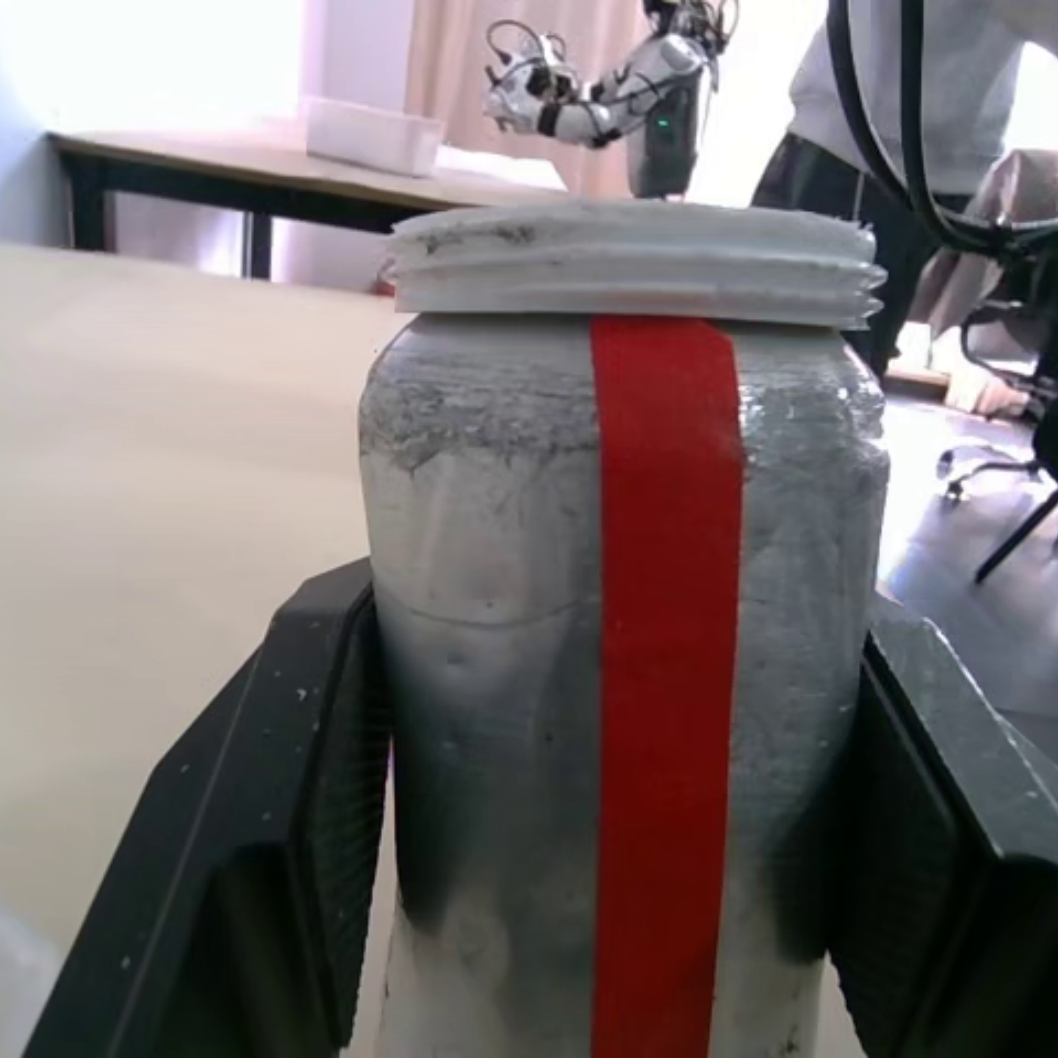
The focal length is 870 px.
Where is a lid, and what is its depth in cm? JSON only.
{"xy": [622, 258], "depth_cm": 6.4}
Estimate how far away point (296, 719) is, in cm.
6.7
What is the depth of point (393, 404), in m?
0.069
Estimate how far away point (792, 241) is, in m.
0.067
